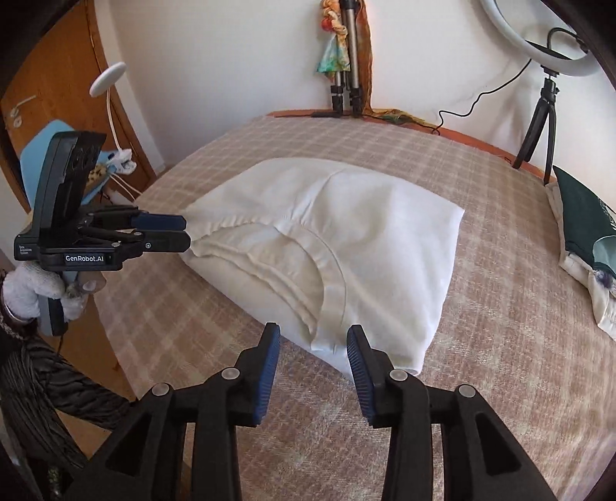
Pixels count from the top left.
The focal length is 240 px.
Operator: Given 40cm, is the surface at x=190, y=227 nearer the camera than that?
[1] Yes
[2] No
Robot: [1]
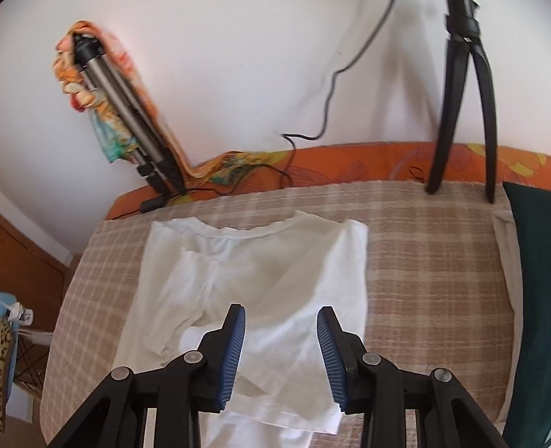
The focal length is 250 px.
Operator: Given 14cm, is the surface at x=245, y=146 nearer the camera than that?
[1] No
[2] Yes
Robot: [1]
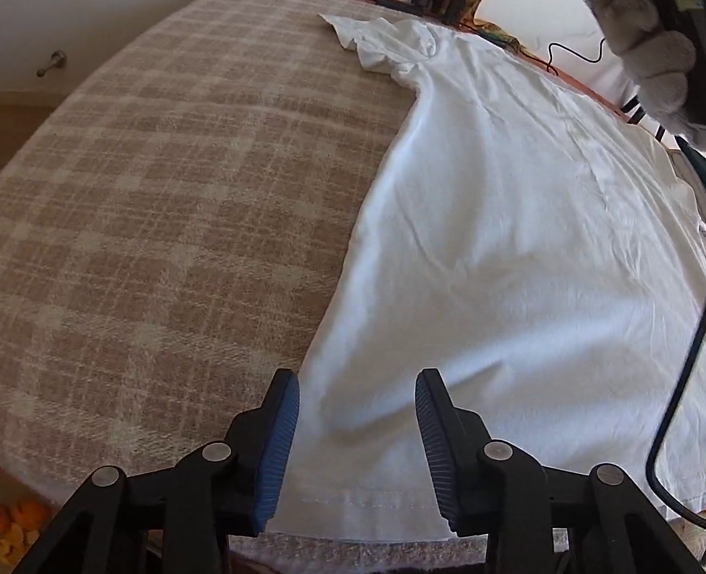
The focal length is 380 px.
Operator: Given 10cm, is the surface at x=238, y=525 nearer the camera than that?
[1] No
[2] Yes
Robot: [2]
